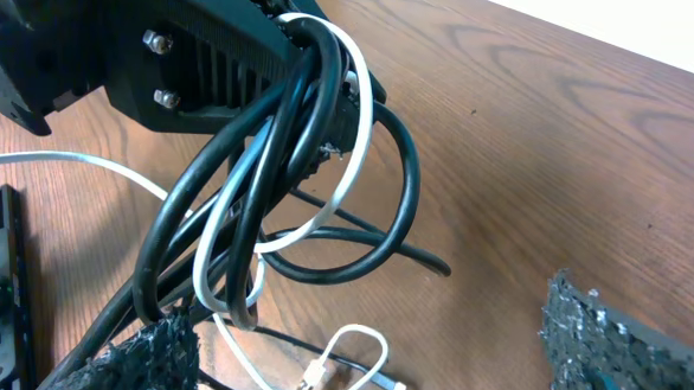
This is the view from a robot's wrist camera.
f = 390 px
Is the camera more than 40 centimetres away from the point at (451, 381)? no
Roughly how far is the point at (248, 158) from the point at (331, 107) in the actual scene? Straight line: 2.6 centimetres.
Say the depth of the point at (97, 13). It's about 10.3 centimetres away.
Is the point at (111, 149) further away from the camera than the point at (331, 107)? yes
